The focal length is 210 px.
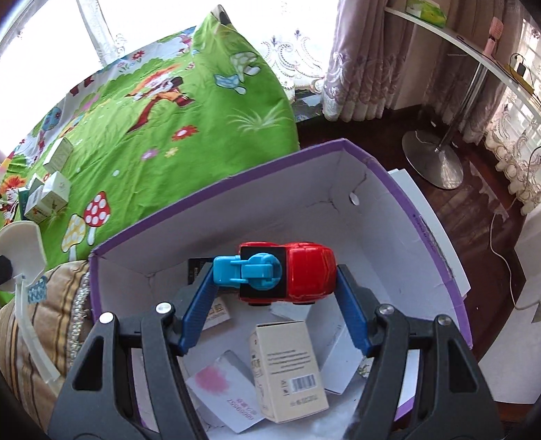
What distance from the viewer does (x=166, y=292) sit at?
24.6 centimetres

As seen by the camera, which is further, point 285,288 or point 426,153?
point 426,153

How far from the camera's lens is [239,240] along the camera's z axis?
273 millimetres

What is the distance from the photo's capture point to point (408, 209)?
158mm

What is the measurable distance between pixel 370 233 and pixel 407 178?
155 millimetres

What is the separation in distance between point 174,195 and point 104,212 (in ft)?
0.344

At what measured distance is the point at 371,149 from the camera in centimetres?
94.9

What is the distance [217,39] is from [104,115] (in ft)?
0.942

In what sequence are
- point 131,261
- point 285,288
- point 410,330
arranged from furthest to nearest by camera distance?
point 131,261
point 285,288
point 410,330

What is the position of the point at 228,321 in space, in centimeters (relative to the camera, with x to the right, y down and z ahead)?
(-4.9, 11.8, 22.6)

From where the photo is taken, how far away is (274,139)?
0.685ft

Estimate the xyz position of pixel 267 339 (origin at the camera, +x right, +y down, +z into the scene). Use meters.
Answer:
(-0.004, 0.107, 0.168)

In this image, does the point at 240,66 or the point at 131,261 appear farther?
the point at 240,66

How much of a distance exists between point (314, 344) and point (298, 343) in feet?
0.183

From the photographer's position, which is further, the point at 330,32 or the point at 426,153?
the point at 426,153

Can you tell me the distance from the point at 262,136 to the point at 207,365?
254mm

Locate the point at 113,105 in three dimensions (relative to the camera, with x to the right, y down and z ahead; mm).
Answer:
(-357, -251, 329)

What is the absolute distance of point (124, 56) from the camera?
395 mm

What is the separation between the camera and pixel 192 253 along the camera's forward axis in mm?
258

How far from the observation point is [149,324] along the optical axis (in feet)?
0.209

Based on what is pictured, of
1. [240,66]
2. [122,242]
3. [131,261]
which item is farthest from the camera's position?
[240,66]

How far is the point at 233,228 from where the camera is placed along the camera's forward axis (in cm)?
24.8

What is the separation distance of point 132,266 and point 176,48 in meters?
0.557
